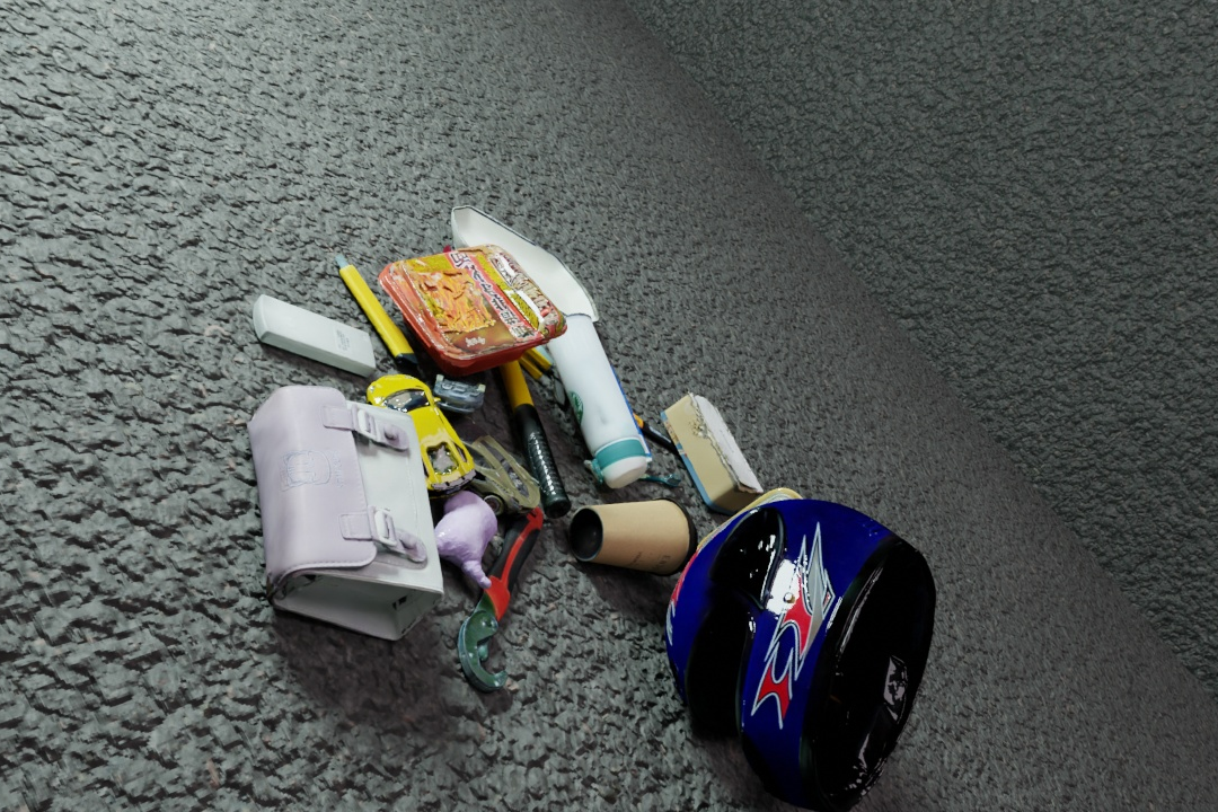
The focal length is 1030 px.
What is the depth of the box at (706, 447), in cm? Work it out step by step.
Edge pixels: (678, 399), (741, 509)
Real span across the line of sight: about 17.9 cm
Apparent span = sqrt((741 - 678)^2 + (509 - 399)^2) = 127 px
Distance from the camera = focal length * real span / apparent span = 1030 * 17.9 / 127 = 145.2 cm
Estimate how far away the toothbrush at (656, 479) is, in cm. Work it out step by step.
Edge pixels: (585, 468), (682, 479)
Real span across the line of sight: about 12.5 cm
Apparent span = sqrt((682 - 585)^2 + (479 - 468)^2) = 98 px
Distance from the camera = focal length * real span / apparent span = 1030 * 12.5 / 98 = 131.4 cm
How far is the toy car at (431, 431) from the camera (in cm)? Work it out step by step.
Edge pixels: (384, 375), (462, 487)
Real span across the line of sight: about 13.8 cm
Apparent span = sqrt((462 - 384)^2 + (487 - 375)^2) = 136 px
Distance from the camera = focal length * real span / apparent span = 1030 * 13.8 / 136 = 104.5 cm
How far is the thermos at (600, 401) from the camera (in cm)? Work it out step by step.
Edge pixels: (566, 316), (637, 480)
Real span across the line of sight: about 22.3 cm
Apparent span = sqrt((637 - 566)^2 + (480 - 316)^2) = 179 px
Distance from the camera = focal length * real span / apparent span = 1030 * 22.3 / 179 = 128.3 cm
